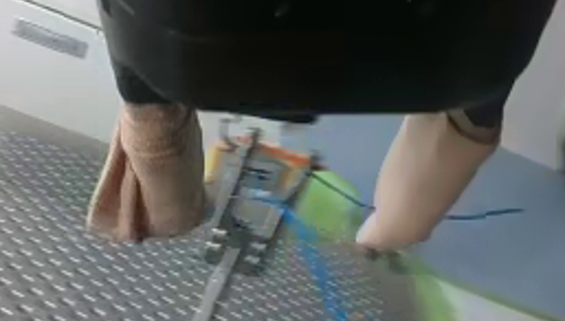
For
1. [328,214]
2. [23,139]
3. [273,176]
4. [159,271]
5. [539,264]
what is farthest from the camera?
[539,264]

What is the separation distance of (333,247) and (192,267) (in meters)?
0.198

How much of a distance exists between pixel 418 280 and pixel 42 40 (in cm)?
73.0

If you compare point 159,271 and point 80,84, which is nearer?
point 159,271

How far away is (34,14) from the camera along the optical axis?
3.530ft

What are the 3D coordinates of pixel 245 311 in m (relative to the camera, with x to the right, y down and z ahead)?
(-0.027, 0.110, 0.484)

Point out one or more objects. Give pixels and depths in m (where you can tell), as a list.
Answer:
- clip (242, 209): 0.292 m
- blue cable (333, 300)

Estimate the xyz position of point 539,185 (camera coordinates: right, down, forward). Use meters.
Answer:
(0.458, 0.046, 1.214)

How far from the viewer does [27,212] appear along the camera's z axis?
1.606 ft

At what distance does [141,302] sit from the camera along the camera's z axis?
17.36 inches

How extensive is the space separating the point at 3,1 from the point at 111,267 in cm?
75.7

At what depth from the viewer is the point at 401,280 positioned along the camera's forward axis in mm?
668

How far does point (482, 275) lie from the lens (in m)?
0.794

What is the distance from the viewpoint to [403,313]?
59.3 cm

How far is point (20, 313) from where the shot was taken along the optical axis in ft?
1.239

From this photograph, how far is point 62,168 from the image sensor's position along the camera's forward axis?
0.588m

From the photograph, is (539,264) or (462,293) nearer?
(462,293)

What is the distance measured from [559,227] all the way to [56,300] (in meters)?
0.861
